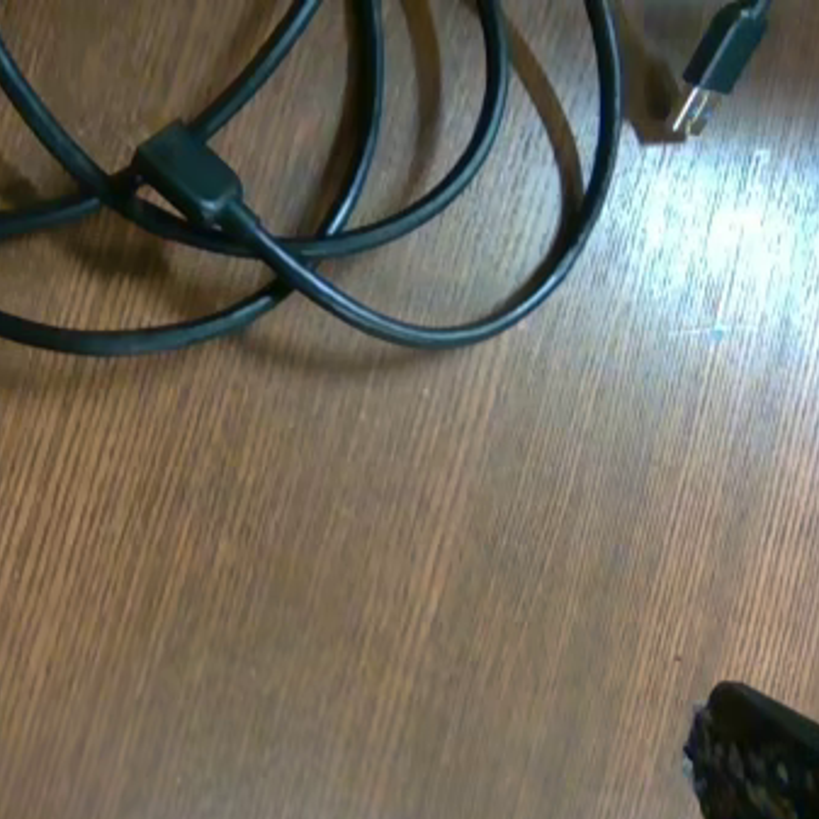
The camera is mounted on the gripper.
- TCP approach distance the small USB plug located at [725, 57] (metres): 0.166
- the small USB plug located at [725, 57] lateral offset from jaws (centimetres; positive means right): +10.6
